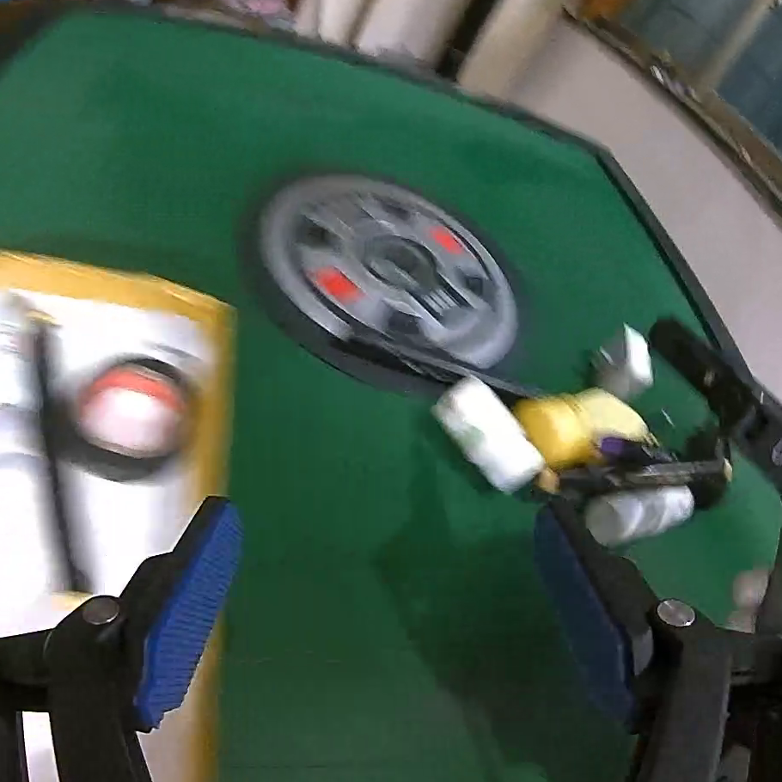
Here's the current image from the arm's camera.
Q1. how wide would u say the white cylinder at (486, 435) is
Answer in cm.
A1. 3.5

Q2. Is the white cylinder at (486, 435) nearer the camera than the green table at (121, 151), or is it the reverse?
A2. white cylinder

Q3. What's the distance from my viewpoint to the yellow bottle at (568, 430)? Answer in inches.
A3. 11.5

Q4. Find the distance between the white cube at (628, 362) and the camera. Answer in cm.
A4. 36.1

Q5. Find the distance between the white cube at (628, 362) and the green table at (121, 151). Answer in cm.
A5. 41.4

